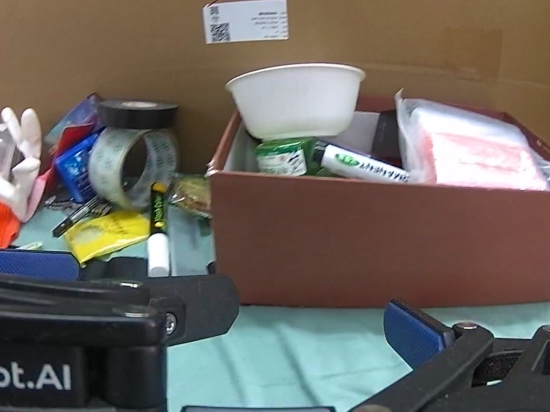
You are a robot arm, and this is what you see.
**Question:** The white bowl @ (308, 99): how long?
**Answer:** Best guess, 9.7 cm.

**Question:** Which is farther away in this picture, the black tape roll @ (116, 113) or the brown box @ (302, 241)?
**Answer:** The black tape roll is the farther one.

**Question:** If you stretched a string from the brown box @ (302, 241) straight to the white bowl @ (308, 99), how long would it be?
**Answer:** About 10.9 cm.

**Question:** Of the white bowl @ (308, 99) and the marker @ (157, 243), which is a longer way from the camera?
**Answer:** The marker, it's more distant.

